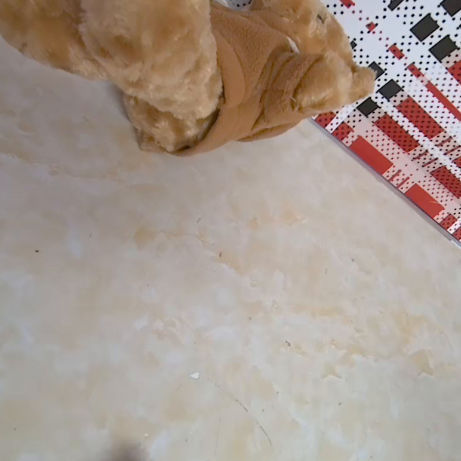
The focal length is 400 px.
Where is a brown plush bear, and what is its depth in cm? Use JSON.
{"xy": [218, 74], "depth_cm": 27.3}
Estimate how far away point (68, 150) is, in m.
0.310
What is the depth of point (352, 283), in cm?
44.8
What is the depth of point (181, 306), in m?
0.325
